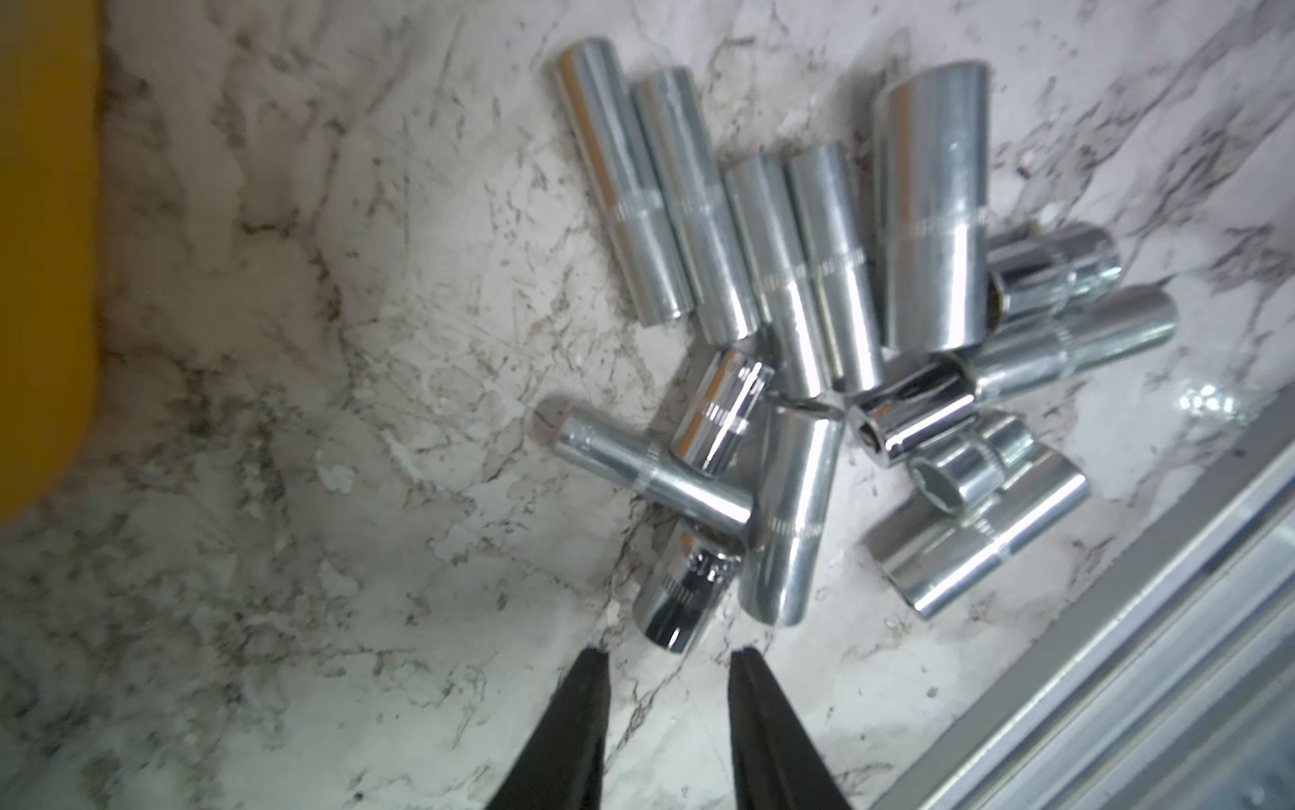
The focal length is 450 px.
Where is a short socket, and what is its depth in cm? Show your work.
Location: (712, 431)
Edges: (694, 468), (749, 355)
Span in pixels = sqrt((749 - 694)**2 + (468 - 355)**2) = 126 px
True span ~ 2.4 cm
Distance from the camera = focal length * true span / span in pixels = 450 * 2.4 / 126 = 8.6 cm
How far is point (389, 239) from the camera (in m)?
0.086
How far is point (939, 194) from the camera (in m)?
0.081
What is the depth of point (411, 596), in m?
0.106
